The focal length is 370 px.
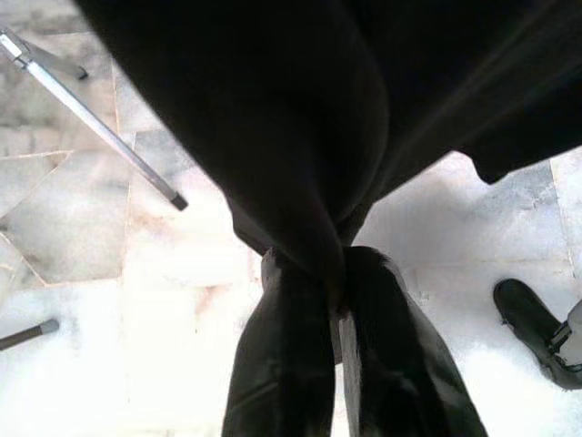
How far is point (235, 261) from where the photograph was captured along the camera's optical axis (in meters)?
0.742

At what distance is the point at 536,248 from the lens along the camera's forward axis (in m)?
0.672

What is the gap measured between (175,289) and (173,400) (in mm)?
204

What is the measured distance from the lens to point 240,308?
717 mm

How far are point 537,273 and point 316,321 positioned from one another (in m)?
0.744

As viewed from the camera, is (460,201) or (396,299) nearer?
(396,299)

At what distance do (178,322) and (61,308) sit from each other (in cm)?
26.2

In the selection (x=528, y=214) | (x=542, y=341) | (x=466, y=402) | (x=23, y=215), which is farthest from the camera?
(x=23, y=215)

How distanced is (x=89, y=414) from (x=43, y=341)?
0.591ft

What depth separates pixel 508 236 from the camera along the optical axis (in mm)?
684

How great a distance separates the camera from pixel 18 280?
2.612ft

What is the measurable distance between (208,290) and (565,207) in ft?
2.288

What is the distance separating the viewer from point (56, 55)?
956 millimetres

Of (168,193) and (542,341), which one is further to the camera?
(168,193)

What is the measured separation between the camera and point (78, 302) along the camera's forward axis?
0.764 metres

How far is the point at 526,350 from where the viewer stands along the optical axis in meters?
0.627

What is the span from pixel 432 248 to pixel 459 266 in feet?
0.186

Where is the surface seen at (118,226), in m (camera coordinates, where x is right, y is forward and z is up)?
(-0.378, 0.797, -0.016)

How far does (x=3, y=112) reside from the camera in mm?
922

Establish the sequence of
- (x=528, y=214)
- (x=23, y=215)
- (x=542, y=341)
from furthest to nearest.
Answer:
(x=23, y=215)
(x=528, y=214)
(x=542, y=341)

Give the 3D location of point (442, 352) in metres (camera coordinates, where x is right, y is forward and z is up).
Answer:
(0.025, 0.061, -0.022)

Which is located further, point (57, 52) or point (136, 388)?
point (57, 52)

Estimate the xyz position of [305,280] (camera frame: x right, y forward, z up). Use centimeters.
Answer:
(0.2, 7.0, -1.2)
